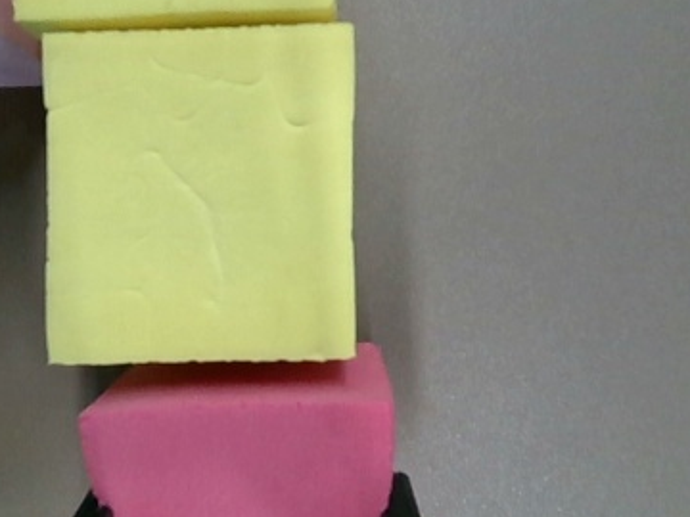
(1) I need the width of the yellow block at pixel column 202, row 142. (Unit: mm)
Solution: 57 mm
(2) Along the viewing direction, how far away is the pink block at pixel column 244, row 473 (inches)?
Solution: 5.3 in
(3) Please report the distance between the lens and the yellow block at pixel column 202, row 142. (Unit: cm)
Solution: 14.0 cm
